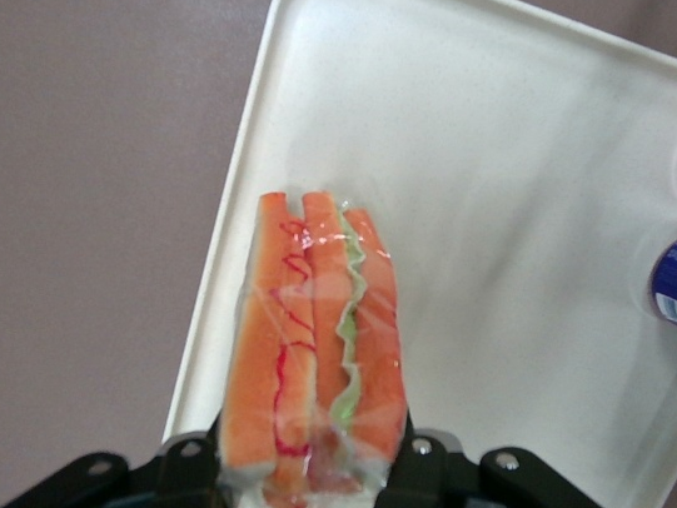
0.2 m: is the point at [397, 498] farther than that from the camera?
No.
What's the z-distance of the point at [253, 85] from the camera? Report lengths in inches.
8 in.
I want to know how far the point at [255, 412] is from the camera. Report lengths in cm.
12 cm.
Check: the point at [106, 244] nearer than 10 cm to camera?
No.
